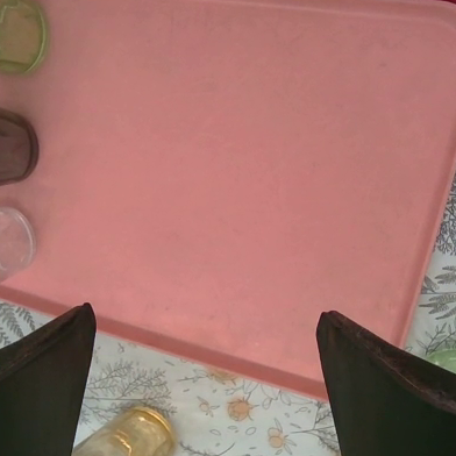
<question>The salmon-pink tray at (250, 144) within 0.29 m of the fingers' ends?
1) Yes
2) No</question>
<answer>1</answer>
